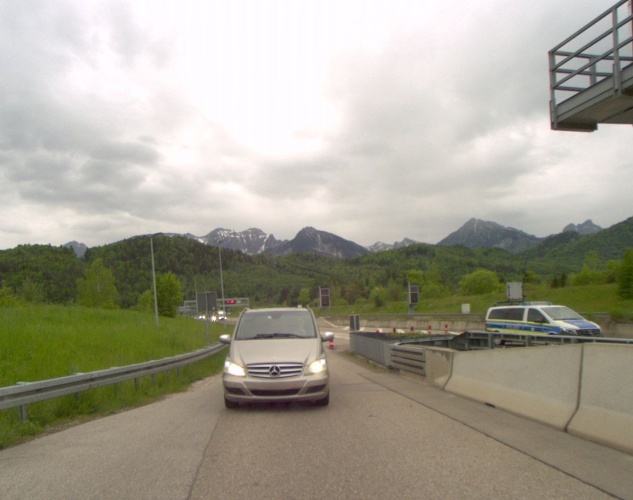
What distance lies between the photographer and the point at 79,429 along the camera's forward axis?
6.71 metres

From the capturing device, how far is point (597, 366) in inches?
215

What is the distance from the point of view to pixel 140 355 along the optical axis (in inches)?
582

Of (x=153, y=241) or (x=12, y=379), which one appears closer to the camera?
(x=12, y=379)

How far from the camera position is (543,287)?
73.5 m

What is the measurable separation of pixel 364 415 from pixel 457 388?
2329mm

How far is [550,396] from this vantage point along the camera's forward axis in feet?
20.2

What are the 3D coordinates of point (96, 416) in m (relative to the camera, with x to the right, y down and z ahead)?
(-4.05, 3.01, 7.43)

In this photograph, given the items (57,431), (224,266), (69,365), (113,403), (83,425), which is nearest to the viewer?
(57,431)

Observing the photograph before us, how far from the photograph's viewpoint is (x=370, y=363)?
16.3 meters

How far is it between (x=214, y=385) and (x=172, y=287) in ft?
149

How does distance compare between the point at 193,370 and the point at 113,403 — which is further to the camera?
the point at 193,370

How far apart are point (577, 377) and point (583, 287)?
2482 inches

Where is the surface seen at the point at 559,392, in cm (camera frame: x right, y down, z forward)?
(324, 193, 597)

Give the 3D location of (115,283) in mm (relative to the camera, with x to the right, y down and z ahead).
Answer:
(-27859, 4630, 59077)

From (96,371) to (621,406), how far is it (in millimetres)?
10607

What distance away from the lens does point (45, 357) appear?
35.5 feet

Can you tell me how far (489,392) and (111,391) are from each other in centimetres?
703

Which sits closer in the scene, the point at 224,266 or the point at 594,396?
the point at 594,396

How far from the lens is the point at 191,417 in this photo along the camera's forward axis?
7.49m

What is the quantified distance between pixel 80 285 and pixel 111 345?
50174 mm

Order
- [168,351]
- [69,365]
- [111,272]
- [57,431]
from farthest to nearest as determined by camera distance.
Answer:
[111,272], [168,351], [69,365], [57,431]

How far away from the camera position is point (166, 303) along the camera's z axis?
52.4 m
